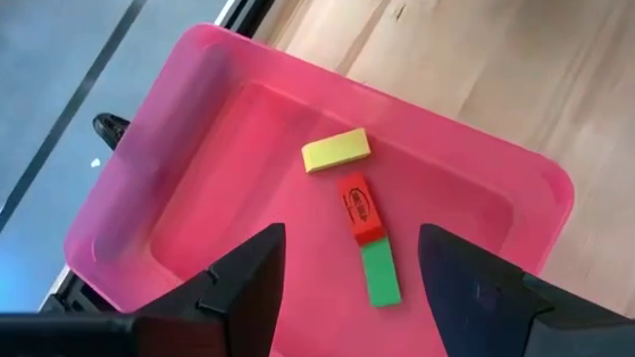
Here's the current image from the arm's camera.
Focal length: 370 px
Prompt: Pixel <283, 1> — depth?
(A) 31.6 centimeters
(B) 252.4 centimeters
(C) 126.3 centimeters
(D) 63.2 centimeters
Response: (A)

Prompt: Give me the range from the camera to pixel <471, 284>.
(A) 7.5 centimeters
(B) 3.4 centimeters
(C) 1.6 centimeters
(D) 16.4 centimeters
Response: (A)

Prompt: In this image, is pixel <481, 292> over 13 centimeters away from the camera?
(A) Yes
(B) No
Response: (B)

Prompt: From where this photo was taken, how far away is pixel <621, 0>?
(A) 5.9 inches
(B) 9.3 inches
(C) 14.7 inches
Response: (B)

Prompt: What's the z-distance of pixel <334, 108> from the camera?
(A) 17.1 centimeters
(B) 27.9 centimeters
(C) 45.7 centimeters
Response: (B)

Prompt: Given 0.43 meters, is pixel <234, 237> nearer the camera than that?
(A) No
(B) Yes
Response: (B)

